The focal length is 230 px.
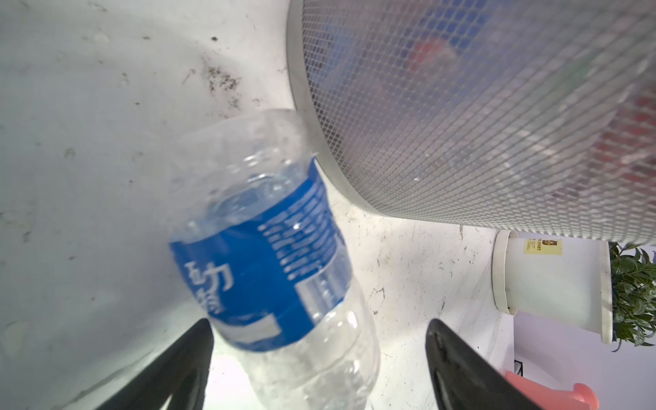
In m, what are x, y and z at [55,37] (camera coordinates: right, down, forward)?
(-0.098, -0.056, 0.084)

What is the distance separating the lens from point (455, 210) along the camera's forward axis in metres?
0.127

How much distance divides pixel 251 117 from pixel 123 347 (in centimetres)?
11.5

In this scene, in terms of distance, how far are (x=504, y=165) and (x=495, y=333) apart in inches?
20.29

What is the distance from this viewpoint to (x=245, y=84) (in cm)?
13.1

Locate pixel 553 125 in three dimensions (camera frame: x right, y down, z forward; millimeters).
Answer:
(72, -22, 71)

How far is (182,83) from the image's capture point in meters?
0.111

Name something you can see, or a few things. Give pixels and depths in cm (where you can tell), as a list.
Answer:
- pink watering can (553, 394): 44.5 cm
- grey mesh bin (461, 106)

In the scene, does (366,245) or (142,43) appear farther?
(366,245)

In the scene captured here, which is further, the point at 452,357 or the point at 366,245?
the point at 366,245

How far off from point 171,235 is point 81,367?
0.053 m

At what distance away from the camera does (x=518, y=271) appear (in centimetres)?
42.5

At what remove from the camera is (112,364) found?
92mm

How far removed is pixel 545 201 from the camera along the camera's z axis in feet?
0.305

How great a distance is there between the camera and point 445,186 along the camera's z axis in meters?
0.114

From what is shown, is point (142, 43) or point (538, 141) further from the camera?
point (142, 43)

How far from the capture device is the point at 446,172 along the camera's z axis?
0.106m

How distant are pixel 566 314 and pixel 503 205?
45.7 cm
